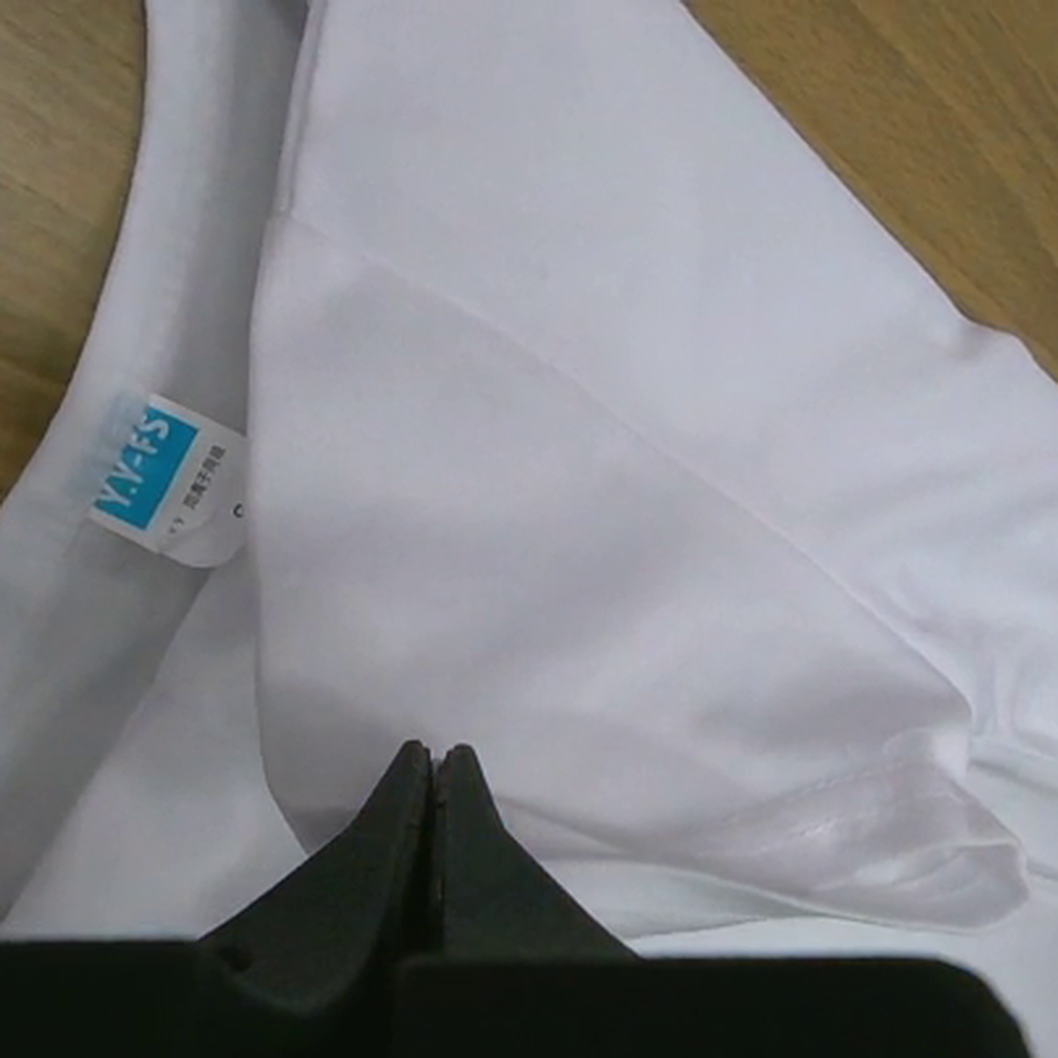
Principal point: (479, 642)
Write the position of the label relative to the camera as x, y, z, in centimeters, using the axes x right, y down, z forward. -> (-5.4, -2.6, 18.1)
